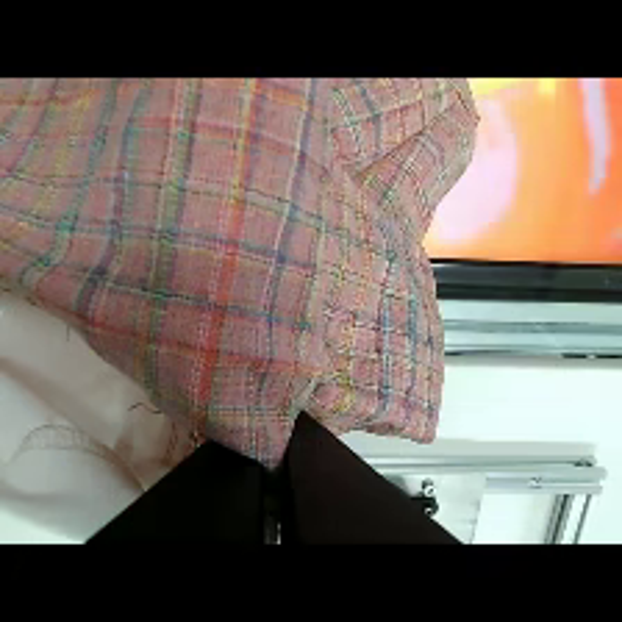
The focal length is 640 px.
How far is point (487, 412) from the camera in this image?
1.484 ft

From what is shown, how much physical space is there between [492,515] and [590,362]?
139 mm

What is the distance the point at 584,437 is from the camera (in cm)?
46.6

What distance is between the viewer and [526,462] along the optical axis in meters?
0.472

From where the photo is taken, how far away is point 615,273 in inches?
16.36

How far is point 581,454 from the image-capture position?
0.473 m

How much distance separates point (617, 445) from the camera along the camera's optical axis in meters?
0.471

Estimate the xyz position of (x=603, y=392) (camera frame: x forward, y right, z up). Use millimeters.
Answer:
(452, 236, -34)

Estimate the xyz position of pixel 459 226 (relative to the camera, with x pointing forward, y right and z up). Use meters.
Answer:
(0.399, 0.119, 0.075)

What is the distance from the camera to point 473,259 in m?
0.408

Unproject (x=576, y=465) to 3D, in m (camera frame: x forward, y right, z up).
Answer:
(0.476, 0.228, -0.089)

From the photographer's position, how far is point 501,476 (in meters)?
0.476

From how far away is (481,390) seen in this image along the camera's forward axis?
17.51 inches
